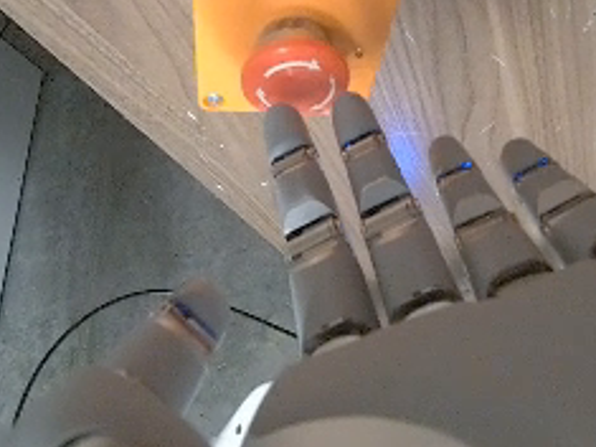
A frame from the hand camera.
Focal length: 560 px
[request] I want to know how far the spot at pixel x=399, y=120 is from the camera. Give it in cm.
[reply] About 35.7 centimetres
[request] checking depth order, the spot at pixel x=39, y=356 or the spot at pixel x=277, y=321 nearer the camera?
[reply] The spot at pixel x=277, y=321
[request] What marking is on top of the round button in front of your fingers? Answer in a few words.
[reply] White curved arrows
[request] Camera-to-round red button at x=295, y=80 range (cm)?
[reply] About 19.8 centimetres
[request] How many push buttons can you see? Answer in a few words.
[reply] Just one
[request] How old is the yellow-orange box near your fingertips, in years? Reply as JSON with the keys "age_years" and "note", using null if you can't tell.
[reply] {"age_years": null, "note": "The age of the box can't be told from the photo."}
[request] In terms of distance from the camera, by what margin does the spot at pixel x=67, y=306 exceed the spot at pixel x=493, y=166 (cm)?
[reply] About 76.4 centimetres
